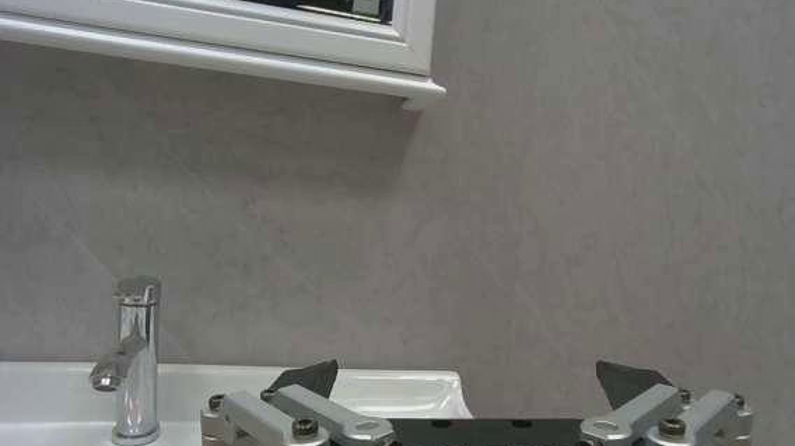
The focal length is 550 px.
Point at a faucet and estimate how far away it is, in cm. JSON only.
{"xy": [122, 368], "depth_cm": 54.1}
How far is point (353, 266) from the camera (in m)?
0.758
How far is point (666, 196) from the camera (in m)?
0.871
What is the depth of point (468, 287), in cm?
80.4
